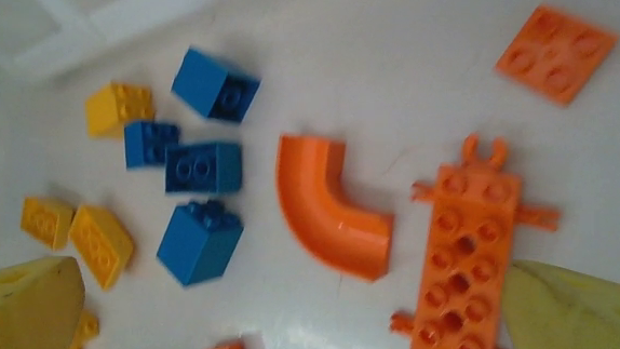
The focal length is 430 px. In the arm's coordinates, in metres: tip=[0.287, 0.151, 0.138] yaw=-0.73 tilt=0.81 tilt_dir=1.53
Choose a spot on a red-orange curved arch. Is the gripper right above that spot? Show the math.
Red-orange curved arch: at (326, 209)
Spot straight below the gripper: (430, 231)
Gap right in the image ~ -0.054 m
Gap up in the image ~ 0.007 m
Image right, in the arm's axes = (cos(yaw), sin(yaw)) = (cos(-0.73), sin(-0.73)) = (0.745, -0.667)
Image up, in the arm's axes = (-sin(yaw), cos(yaw)) = (0.667, 0.745)
Move = gap right * image right + gap up * image up = -0.054 * (0.745, -0.667) + 0.007 * (0.667, 0.745) = (-0.036, 0.041) m
New position = tip + move = (0.287, 0.151) + (-0.036, 0.041) = (0.251, 0.192) m
Length of the move = sqrt((-0.036)**2 + 0.041**2) = 0.055 m
Lined up (within 0.02 m)? 0.055 >= 0.02, so no
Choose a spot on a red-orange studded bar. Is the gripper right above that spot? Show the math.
Red-orange studded bar: at (461, 273)
Spot straight below the gripper: (430, 231)
Gap right in the image ~ 0.011 m
Gap up in the image ~ -0.017 m
Image right, in the arm's axes = (cos(yaw), sin(yaw)) = (cos(-0.73), sin(-0.73)) = (0.745, -0.667)
Image up, in the arm's axes = (-sin(yaw), cos(yaw)) = (0.667, 0.745)
Move = gap right * image right + gap up * image up = 0.011 * (0.745, -0.667) + (-0.017) * (0.667, 0.745) = (-0.003, -0.020) m
New position = tip + move = (0.287, 0.151) + (-0.003, -0.020) = (0.284, 0.131) m
Length of the move = sqrt((-0.003)**2 + (-0.020)**2) = 0.02022 m
Lined up (within 0.02 m)? 0.02022 >= 0.02, so no
